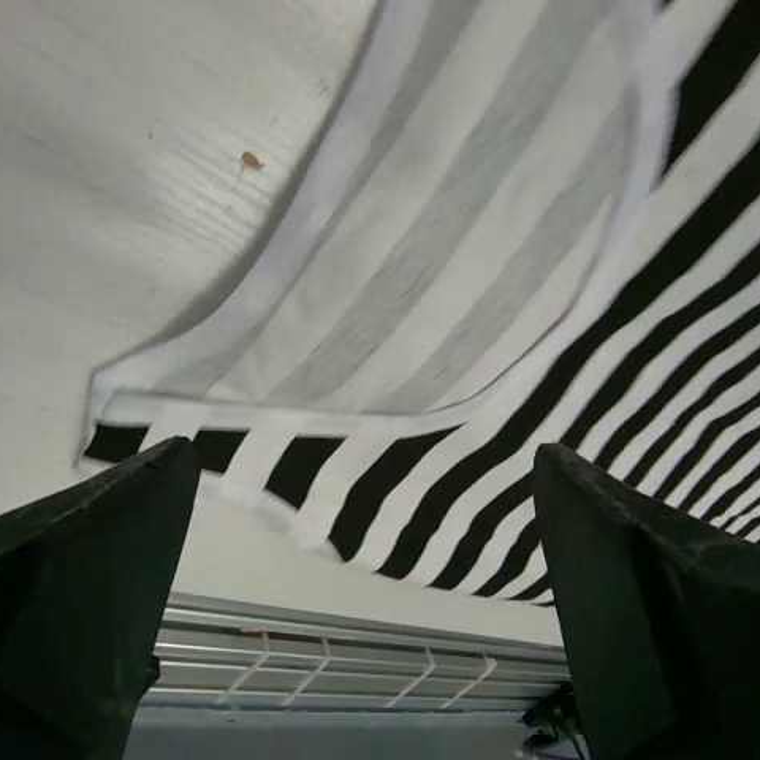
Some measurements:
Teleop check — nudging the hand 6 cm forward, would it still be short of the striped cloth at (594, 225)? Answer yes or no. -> yes
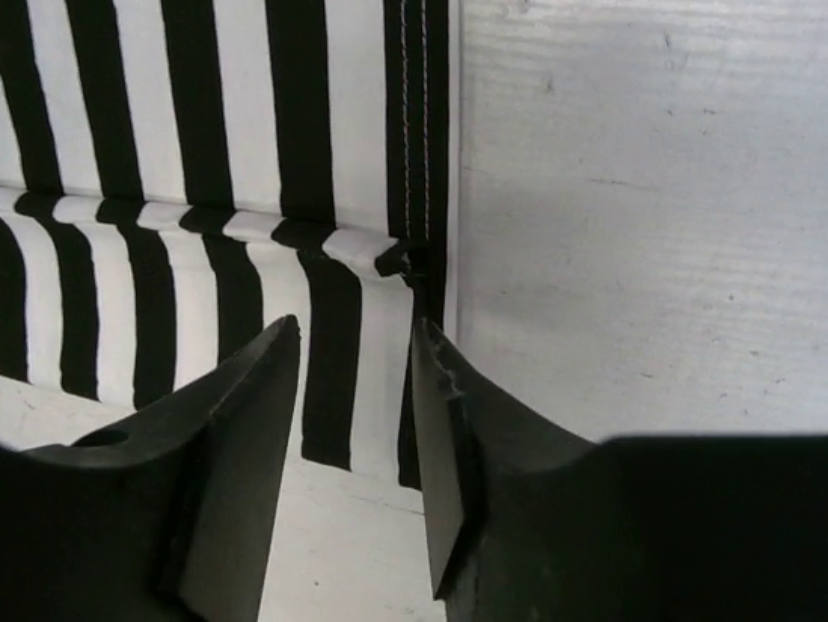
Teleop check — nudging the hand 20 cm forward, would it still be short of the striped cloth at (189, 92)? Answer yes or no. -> no
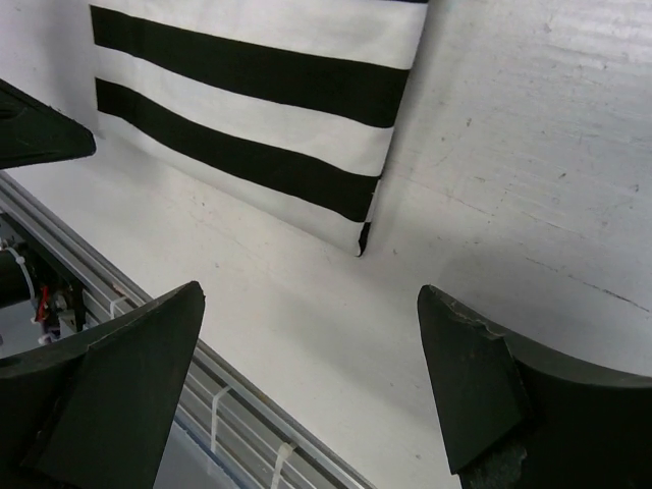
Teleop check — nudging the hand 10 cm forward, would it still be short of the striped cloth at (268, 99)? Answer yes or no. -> no
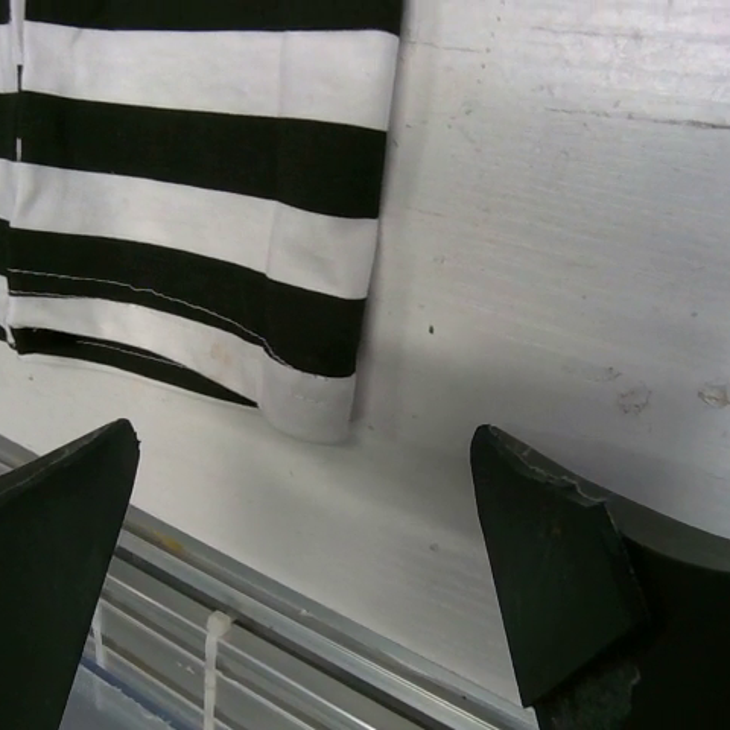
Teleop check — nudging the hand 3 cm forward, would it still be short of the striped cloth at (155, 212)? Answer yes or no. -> yes
